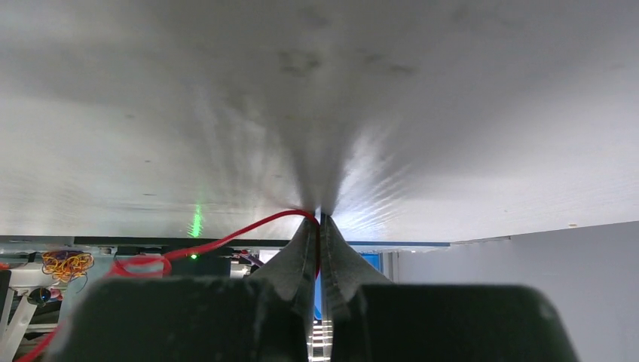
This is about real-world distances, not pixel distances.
**Question:** how far is it the spot at (426, 83) to the spot at (59, 221)
**Answer:** I'd say 20.2 centimeters.

**Question:** distance from camera to the spot at (426, 83)?
**Answer:** Roughly 4.2 centimeters.

**Question:** How far is the spot at (108, 210) from the spot at (458, 183)?
**Answer:** That's roughly 13.7 centimeters.

**Question:** What's the camera's distance to the spot at (127, 14)?
**Answer:** Roughly 3.0 centimeters.

**Question:** The spot at (75, 161) from the spot at (127, 14), distance?
**Answer:** They're about 5.7 centimeters apart.

**Question:** Find the distance between the spot at (111, 196) and the camera.
**Answer:** About 11.0 centimeters from the camera.

**Question:** How far is the spot at (108, 210) from where the picture was taken?
**Answer:** The depth is 13.7 centimeters.

